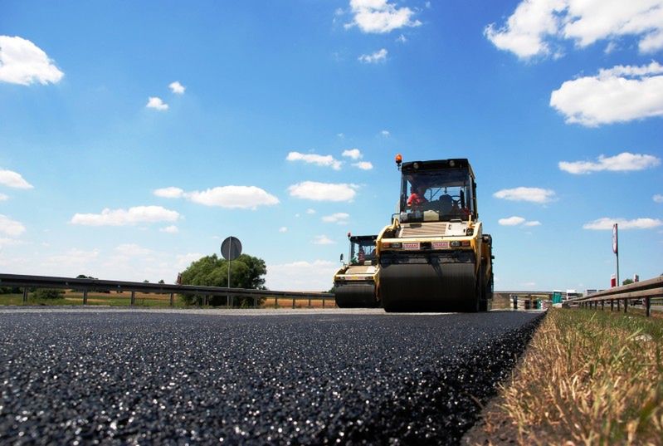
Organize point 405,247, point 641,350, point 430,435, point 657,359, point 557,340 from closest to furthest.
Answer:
point 430,435
point 657,359
point 641,350
point 557,340
point 405,247

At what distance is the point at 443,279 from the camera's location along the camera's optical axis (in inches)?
406

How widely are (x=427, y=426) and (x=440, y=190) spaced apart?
11.4 m

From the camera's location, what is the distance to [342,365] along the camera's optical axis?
7.43 ft

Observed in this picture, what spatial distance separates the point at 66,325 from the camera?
401cm

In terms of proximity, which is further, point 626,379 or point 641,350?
point 641,350

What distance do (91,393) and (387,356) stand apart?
147cm

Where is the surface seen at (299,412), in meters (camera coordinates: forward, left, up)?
(1.52, 0.10, -0.56)

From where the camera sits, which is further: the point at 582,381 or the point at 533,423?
the point at 582,381

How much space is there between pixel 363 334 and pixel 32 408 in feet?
8.53

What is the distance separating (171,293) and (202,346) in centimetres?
1398

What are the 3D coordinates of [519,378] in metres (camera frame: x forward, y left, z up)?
(2.71, -0.99, -0.82)

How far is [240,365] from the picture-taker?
7.02 feet

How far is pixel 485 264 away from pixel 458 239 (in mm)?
2879

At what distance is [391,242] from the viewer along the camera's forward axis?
420 inches

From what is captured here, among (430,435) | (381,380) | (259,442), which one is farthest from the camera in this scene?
(381,380)

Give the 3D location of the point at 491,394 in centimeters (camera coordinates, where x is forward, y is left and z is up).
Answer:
(243, -76, -81)

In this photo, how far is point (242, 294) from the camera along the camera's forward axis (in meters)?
19.5

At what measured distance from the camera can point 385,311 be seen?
11344 millimetres

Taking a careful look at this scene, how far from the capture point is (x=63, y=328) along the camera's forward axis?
11.9 ft

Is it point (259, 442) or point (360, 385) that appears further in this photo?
point (360, 385)

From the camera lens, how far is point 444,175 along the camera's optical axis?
1270 cm

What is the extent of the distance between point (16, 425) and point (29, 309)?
9.49 meters
